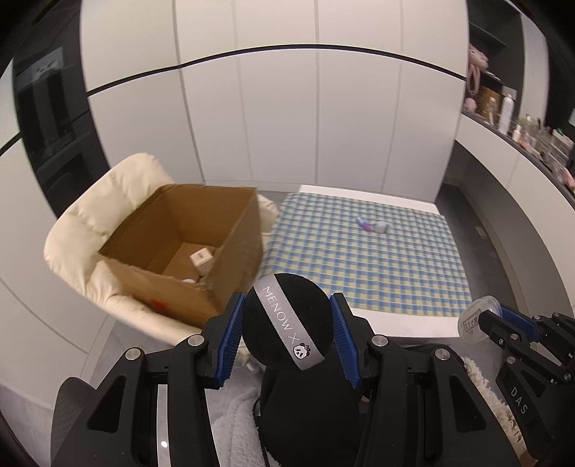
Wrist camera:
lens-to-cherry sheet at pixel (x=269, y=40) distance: not in this picture
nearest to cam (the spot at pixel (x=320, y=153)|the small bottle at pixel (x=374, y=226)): the small bottle at pixel (x=374, y=226)
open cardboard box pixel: (x=187, y=248)
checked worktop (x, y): (x=377, y=259)
